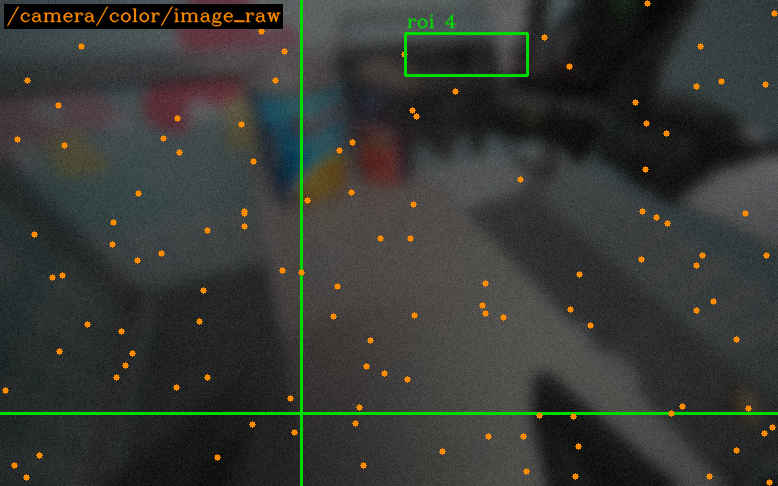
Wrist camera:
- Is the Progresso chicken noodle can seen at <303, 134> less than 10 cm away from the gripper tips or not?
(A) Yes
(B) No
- B
